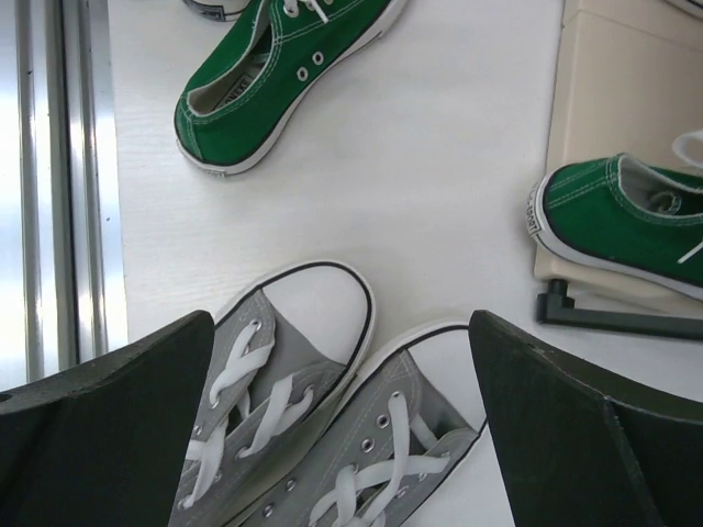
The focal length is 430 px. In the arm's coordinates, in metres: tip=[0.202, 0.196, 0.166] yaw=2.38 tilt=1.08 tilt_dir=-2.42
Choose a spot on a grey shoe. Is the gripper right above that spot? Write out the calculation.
Grey shoe: pixel (293, 335)
Going straight down, the gripper lands at: (310, 337)
Gap right in the image ≈ -0.011 m
Gap up in the image ≈ 0.001 m
Image right, in the arm's axes = (cos(yaw), sin(yaw)) = (cos(2.38), sin(2.38)) = (-0.724, 0.690)
Image up, in the arm's axes = (-sin(yaw), cos(yaw)) = (-0.690, -0.724)
Move = gap right × image right + gap up × image up = -0.011 × (-0.724, 0.690) + 0.001 × (-0.690, -0.724) = (0.007, -0.008) m
Target = tip + move = (0.202, 0.196) + (0.007, -0.008) = (0.209, 0.188) m
Distance to move = √(0.007² + (-0.008)²) = 0.011 m
Lined up (within 0.02 m)? 0.011 < 0.02, so yes
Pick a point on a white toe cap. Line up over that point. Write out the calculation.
White toe cap: pixel (323, 299)
Going straight down, the gripper lands at: (310, 337)
Gap right in the image ≈ 0.007 m
Gap up in the image ≈ 0.023 m
Image right, in the arm's axes = (cos(yaw), sin(yaw)) = (cos(2.38), sin(2.38)) = (-0.724, 0.690)
Image up, in the arm's axes = (-sin(yaw), cos(yaw)) = (-0.690, -0.724)
Move = gap right × image right + gap up × image up = 0.007 × (-0.724, 0.690) + 0.023 × (-0.690, -0.724) = (-0.021, -0.012) m
Target = tip + move = (0.202, 0.196) + (-0.021, -0.012) = (0.181, 0.184) m
Distance to move = √((-0.021)² + (-0.012)²) = 0.024 m
Lined up before the move (within 0.02 m)? 0.024 ≥ 0.02, so no
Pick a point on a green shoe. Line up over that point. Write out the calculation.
Green shoe: pixel (618, 214)
Going straight down, the gripper lands at: (310, 337)
Gap right in the image ≈ 0.178 m
Gap up in the image ≈ 0.073 m
Image right, in the arm's axes = (cos(yaw), sin(yaw)) = (cos(2.38), sin(2.38)) = (-0.724, 0.690)
Image up, in the arm's axes = (-sin(yaw), cos(yaw)) = (-0.690, -0.724)
Move = gap right × image right + gap up × image up = 0.178 × (-0.724, 0.690) + 0.073 × (-0.690, -0.724) = (-0.179, 0.070) m
Target = tip + move = (0.202, 0.196) + (-0.179, 0.070) = (0.023, 0.266) m
Distance to move = √((-0.179)² + 0.070²) = 0.192 m
Lined up before the move (within 0.02 m)? 0.192 ≥ 0.02, so no
